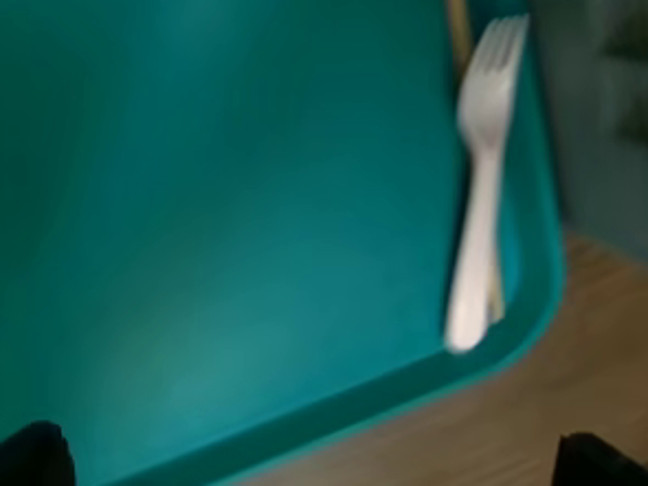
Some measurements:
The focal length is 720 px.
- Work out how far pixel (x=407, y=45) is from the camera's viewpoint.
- 29.2 centimeters.
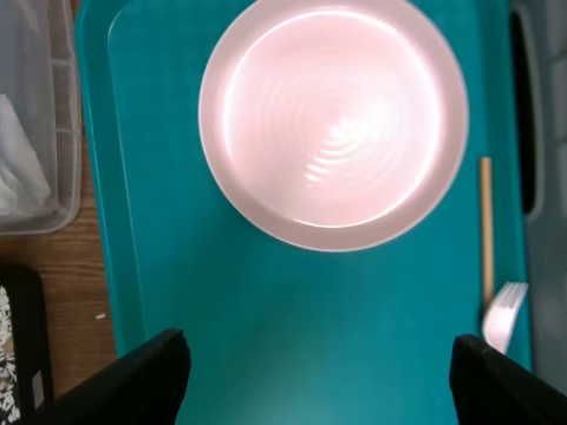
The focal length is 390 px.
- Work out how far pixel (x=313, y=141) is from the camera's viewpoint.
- 27.9 centimeters.
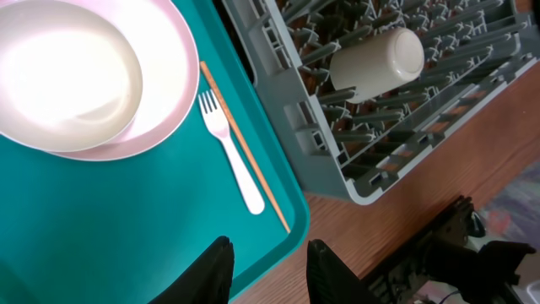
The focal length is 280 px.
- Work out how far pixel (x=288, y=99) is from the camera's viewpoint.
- 28.4 centimeters.
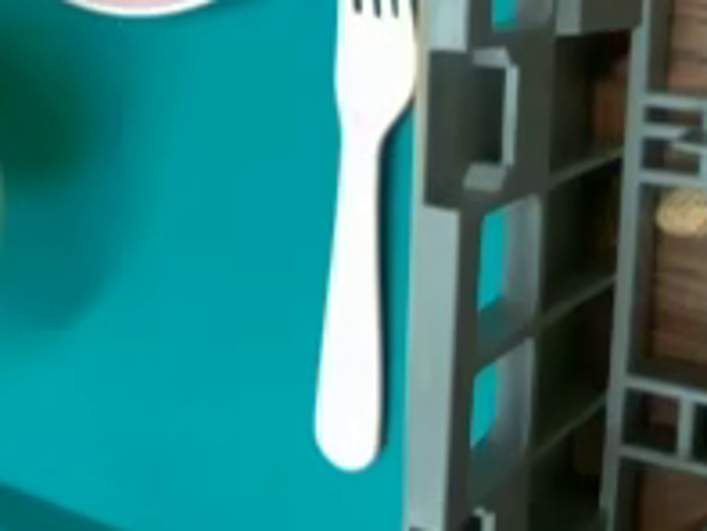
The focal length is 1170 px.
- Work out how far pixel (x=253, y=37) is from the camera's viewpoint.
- 34.9 centimeters.
